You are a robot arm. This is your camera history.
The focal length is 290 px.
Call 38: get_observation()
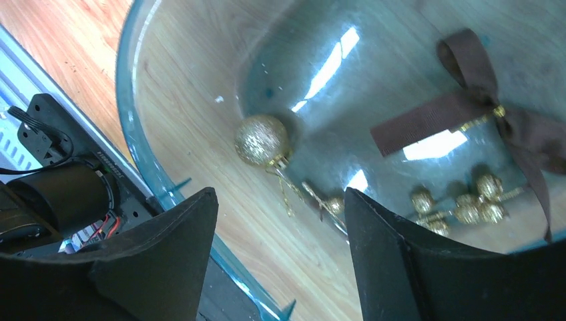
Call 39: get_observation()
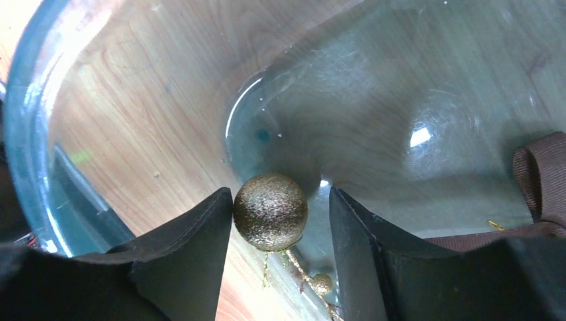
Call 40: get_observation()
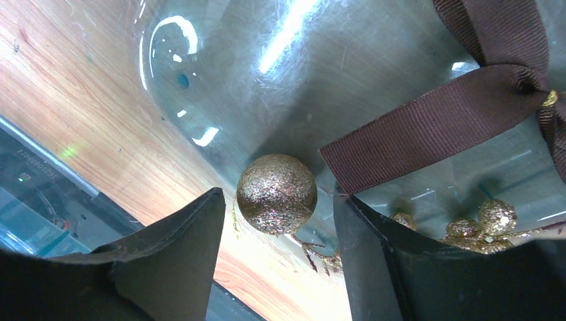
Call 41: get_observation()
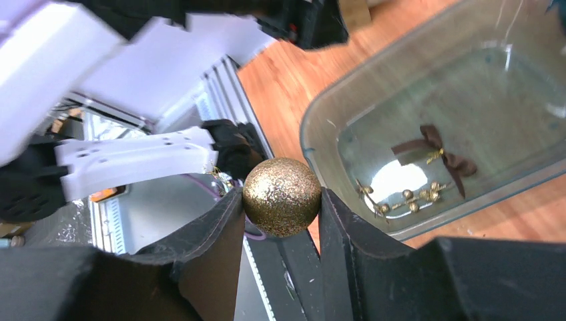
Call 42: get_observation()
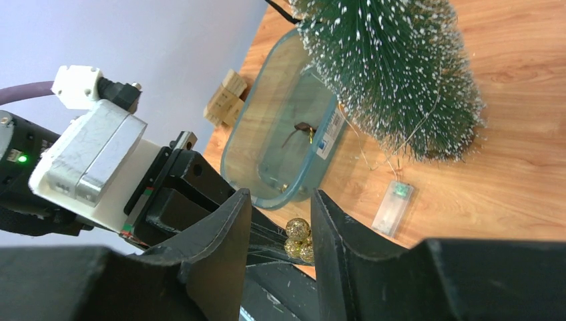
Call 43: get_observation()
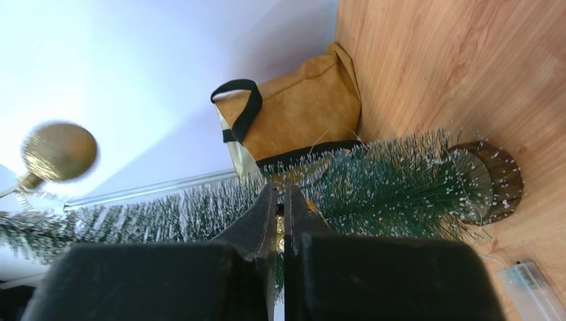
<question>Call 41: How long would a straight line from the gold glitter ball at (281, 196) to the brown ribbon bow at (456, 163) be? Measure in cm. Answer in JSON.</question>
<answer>{"estimate_cm": 36.8}</answer>
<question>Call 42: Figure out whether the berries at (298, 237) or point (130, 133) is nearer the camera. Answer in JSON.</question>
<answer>{"estimate": "point (130, 133)"}</answer>
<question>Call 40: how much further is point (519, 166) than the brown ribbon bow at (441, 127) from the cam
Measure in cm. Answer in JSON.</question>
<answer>{"estimate_cm": 3.5}</answer>
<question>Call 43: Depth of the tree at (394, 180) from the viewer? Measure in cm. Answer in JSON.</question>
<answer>{"estimate_cm": 21.3}</answer>
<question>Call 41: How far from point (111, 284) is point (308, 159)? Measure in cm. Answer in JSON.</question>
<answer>{"estimate_cm": 41.5}</answer>
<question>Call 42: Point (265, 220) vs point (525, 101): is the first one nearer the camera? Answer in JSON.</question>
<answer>{"estimate": true}</answer>
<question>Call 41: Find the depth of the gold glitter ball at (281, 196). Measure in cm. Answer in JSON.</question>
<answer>{"estimate_cm": 12.9}</answer>
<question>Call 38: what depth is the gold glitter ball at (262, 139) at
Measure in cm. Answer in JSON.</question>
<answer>{"estimate_cm": 19.0}</answer>
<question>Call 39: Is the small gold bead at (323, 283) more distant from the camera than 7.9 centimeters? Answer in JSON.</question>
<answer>{"estimate": true}</answer>
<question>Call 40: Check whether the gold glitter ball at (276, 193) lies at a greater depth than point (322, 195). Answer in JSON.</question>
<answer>{"estimate": false}</answer>
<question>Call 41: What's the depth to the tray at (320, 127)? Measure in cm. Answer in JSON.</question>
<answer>{"estimate_cm": 48.3}</answer>
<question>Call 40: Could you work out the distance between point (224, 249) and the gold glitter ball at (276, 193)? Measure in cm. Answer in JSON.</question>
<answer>{"estimate_cm": 11.0}</answer>
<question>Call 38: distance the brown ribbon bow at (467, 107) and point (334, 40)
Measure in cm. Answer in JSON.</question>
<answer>{"estimate_cm": 9.0}</answer>
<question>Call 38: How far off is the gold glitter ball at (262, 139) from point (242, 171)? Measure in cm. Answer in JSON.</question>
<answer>{"estimate_cm": 5.8}</answer>
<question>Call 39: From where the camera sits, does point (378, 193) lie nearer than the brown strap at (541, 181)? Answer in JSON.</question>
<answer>{"estimate": false}</answer>
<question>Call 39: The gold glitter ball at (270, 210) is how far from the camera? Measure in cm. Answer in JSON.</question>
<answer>{"estimate_cm": 13.1}</answer>
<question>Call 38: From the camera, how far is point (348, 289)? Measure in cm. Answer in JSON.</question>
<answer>{"estimate_cm": 24.2}</answer>
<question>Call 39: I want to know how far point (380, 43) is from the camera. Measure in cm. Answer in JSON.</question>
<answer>{"estimate_cm": 12.1}</answer>
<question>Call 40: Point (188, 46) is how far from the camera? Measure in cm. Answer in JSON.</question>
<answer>{"estimate_cm": 13.5}</answer>
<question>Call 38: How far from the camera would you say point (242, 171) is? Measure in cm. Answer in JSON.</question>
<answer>{"estimate_cm": 23.9}</answer>
